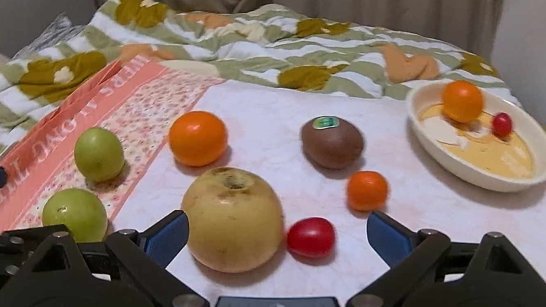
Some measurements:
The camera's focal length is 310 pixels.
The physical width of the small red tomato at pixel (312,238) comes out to 3.3 cm.
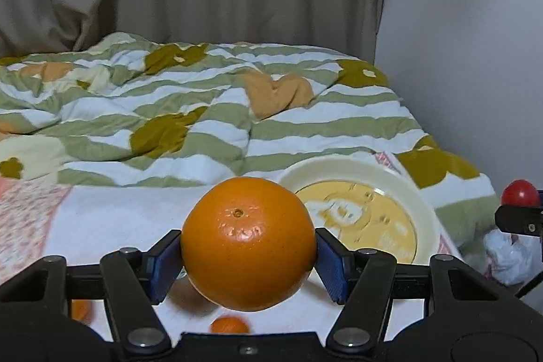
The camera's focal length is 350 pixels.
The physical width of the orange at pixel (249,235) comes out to 5.2 cm.
